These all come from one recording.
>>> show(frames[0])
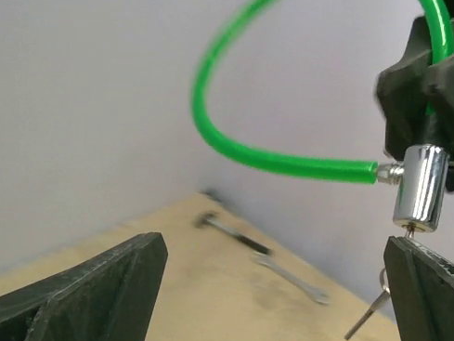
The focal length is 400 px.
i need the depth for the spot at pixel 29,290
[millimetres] 98 millimetres
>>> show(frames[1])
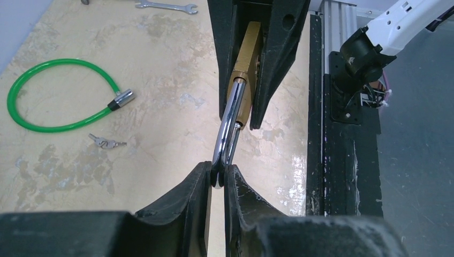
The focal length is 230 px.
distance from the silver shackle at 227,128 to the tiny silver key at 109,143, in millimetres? 415 millimetres
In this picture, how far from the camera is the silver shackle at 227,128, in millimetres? 130 millimetres
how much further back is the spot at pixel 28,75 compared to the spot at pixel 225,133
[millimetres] 386 millimetres
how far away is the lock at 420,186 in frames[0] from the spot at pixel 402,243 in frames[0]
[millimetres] 73 millimetres
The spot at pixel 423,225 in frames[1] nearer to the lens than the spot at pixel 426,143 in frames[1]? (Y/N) Y
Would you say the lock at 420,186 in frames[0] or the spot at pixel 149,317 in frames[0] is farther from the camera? The lock at 420,186 in frames[0]
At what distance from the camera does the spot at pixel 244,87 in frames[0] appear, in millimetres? 883 millimetres
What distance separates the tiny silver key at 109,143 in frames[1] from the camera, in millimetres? 465 millimetres
